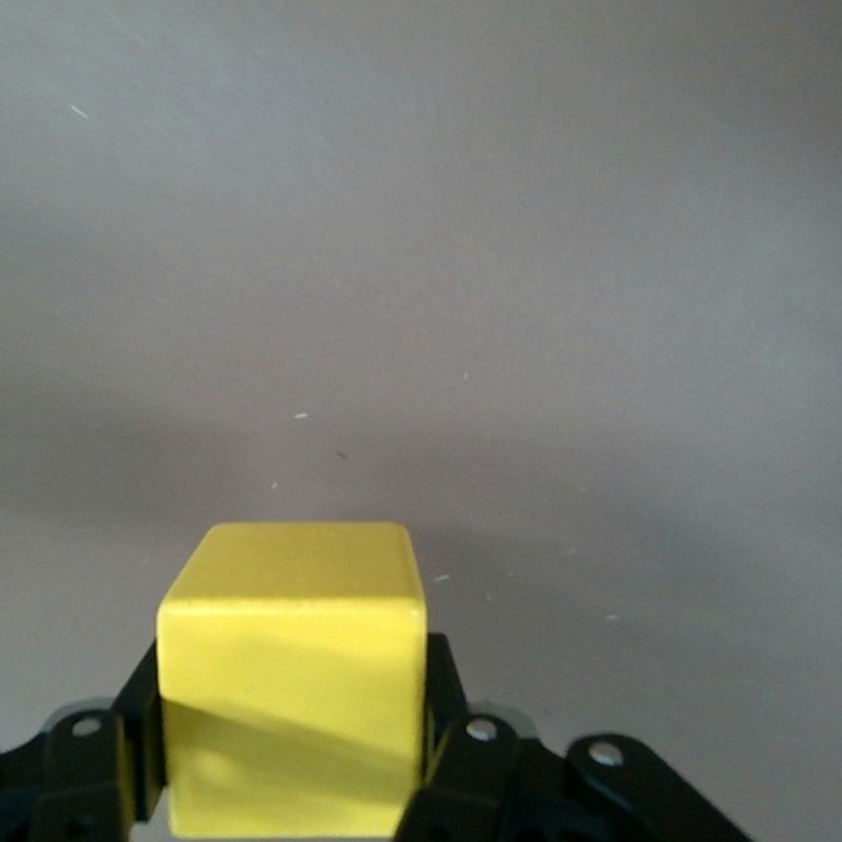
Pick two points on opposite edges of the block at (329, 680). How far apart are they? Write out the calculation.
Physical size ≈ 5.2 cm
Edge pixels: (160, 680), (423, 680)
Size in the image = 423 − 160 = 263 px
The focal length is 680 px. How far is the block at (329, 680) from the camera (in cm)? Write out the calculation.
Depth = focal length × physical size / size in the image = 680 × 5.2 / 263 = 13.4 cm
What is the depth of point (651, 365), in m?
0.26
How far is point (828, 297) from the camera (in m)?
0.25
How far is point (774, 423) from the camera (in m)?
0.26
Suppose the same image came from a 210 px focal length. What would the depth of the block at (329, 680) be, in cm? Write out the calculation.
Depth = focal length × physical size / size in the image = 210 × 5.2 / 263 = 4.2 cm
